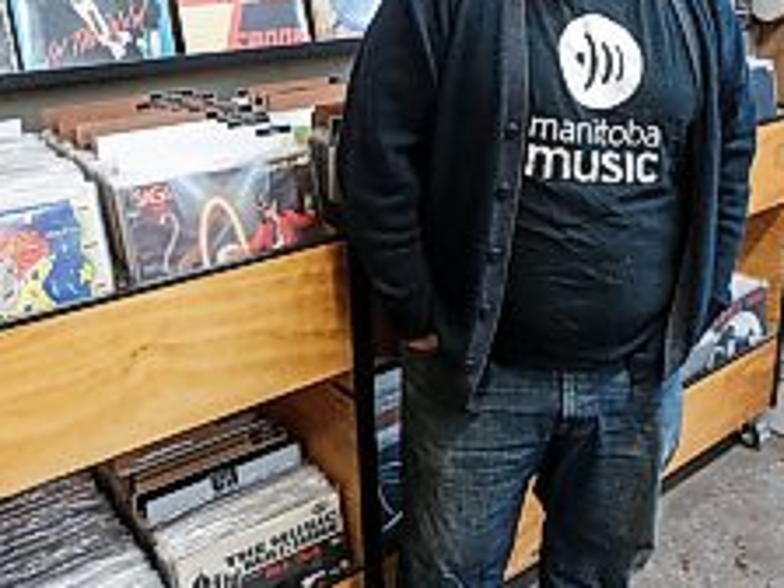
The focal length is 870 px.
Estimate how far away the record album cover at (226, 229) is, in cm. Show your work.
Edge pixels: (113, 238), (315, 195)
Real size: about 28.3 cm
Apparent size = sqrt((315 - 113)^2 + (238 - 195)^2) = 207 px
Distance = focal length * real size / apparent size = 870 * 28.3 / 207 = 118.9 cm
